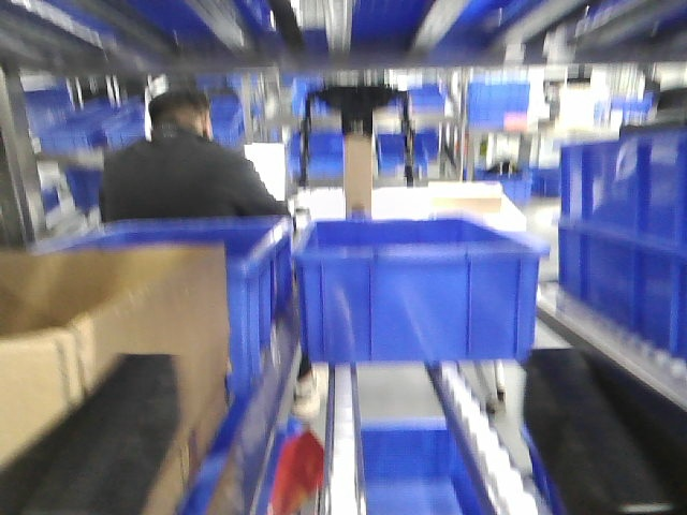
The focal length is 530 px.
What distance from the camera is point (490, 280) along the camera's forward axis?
0.741 meters

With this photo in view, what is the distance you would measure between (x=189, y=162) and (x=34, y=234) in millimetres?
475

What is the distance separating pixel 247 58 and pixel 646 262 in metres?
0.761

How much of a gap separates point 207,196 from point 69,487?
131.8 cm

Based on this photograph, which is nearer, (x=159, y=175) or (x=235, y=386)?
(x=235, y=386)

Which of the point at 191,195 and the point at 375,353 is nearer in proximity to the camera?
the point at 375,353

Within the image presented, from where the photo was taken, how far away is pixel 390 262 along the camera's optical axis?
0.722m

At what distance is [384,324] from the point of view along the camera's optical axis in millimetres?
752

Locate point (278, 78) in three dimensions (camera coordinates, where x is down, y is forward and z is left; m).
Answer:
(-0.306, 1.008, 0.122)

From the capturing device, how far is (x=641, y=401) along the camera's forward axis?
95 millimetres

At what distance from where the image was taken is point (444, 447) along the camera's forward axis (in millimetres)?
1472

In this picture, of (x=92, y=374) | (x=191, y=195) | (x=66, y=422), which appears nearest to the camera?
(x=66, y=422)

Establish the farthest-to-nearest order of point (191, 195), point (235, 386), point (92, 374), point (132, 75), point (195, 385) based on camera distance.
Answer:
point (191, 195) → point (132, 75) → point (235, 386) → point (195, 385) → point (92, 374)

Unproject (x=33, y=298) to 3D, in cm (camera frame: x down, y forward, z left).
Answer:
(7.1, 64.0, 36.9)

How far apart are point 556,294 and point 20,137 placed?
40.25 inches

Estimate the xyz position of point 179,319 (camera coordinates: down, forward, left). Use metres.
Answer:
(0.070, 0.471, 0.144)

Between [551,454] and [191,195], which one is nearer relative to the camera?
[551,454]

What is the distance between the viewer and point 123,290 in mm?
632

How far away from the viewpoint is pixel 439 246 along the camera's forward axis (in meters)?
1.066

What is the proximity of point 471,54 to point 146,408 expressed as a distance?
100.5 cm

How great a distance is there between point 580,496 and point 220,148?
1.402 metres

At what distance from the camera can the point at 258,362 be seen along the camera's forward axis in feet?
2.235

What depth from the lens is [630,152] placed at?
0.815 meters
